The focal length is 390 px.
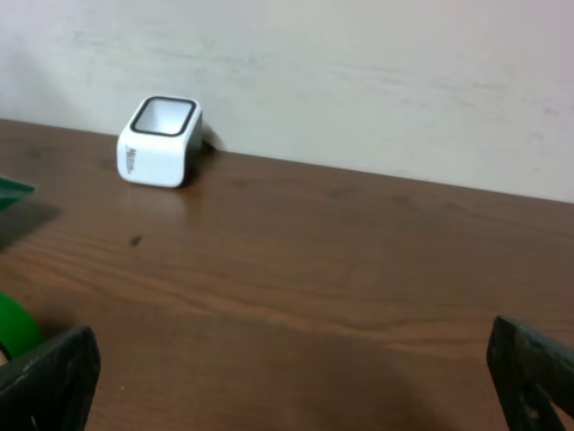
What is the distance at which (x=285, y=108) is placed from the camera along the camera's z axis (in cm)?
58.8

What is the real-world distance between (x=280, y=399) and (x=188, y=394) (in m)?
0.062

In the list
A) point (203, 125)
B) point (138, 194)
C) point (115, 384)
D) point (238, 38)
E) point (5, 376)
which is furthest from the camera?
point (203, 125)

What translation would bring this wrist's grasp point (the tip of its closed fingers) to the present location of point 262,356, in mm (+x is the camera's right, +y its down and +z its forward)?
(-18, 72, 199)

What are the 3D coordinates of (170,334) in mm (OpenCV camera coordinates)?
(-91, 93, 302)

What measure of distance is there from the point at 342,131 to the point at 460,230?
0.225 meters

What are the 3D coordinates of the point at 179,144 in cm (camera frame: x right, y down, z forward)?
(-13.2, -8.8, 47.8)

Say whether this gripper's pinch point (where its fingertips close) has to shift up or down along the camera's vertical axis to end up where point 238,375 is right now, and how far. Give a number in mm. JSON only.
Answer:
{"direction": "down", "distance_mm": 80}

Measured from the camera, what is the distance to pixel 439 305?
36.0 cm

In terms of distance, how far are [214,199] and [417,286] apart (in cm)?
26.2

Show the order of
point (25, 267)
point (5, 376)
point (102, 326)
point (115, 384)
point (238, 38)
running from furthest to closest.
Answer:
point (238, 38)
point (25, 267)
point (102, 326)
point (115, 384)
point (5, 376)

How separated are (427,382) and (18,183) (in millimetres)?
426

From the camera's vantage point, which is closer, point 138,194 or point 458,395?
point 458,395

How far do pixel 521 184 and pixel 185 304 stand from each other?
1.736 feet

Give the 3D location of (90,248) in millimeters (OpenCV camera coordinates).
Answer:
(-196, 33, 384)

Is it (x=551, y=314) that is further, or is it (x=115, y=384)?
(x=551, y=314)

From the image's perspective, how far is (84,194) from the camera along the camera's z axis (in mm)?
469

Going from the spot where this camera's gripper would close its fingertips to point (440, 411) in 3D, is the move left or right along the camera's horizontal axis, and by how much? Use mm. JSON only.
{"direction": "right", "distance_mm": 107}

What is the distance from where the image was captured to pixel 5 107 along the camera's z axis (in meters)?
0.659

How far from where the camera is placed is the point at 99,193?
0.476m

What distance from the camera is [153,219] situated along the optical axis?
0.437 meters

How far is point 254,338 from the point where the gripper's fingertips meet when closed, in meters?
0.223

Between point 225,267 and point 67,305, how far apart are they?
5.41 inches

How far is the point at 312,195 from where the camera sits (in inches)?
20.73

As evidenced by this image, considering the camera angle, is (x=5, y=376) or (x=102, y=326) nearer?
(x=5, y=376)

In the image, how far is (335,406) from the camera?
0.263 metres

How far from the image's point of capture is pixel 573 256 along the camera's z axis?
455mm
